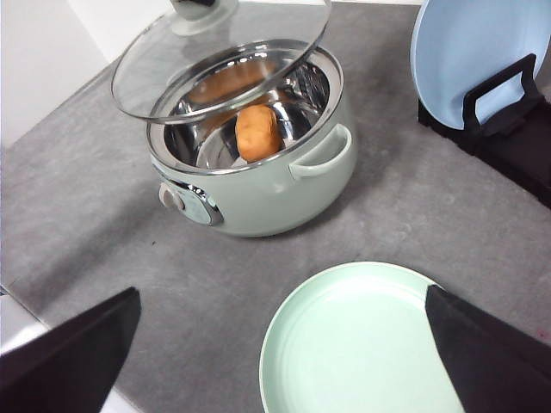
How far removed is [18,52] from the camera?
4.226ft

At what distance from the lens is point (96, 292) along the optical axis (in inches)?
19.80

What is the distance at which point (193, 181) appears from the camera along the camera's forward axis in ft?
1.323

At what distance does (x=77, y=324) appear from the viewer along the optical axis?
3.37 inches

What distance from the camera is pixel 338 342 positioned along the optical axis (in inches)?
14.90

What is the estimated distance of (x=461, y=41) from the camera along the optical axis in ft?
1.519

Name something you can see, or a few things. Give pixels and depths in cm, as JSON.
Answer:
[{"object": "potato", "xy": [259, 131], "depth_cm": 47.2}, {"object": "green plate", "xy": [362, 345], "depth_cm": 37.1}, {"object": "steamer", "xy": [259, 184], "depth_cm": 39.3}]

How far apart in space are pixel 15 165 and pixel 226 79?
491 mm

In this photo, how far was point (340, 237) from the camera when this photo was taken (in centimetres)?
46.1

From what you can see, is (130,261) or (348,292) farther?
(130,261)

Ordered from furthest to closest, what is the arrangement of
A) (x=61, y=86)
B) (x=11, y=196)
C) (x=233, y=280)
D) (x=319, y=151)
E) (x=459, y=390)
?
(x=61, y=86), (x=11, y=196), (x=233, y=280), (x=319, y=151), (x=459, y=390)

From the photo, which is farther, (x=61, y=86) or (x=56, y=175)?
(x=61, y=86)

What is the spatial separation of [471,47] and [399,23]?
0.269 metres

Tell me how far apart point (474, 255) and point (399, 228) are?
8.2 centimetres

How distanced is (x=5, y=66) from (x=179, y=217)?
3.783ft

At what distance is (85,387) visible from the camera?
0.279 ft

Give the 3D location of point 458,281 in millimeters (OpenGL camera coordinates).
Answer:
(177, -77, -394)

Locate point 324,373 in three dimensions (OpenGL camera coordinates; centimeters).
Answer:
(3.8, -15.8, -36.5)
